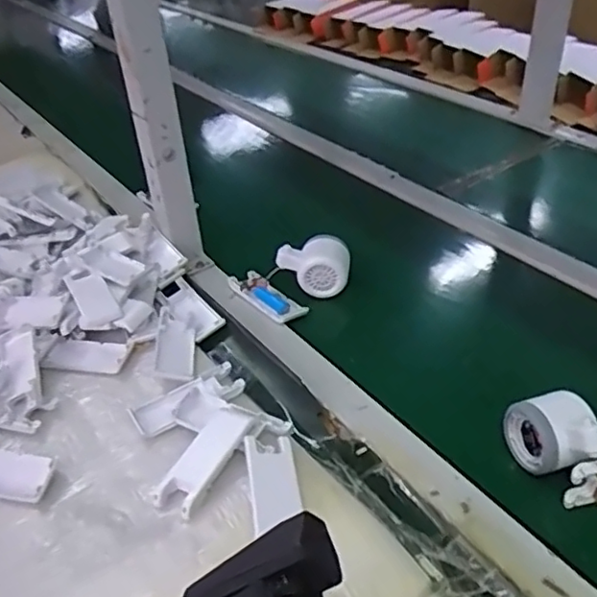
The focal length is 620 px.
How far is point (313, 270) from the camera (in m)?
0.696
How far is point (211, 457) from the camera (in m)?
0.508
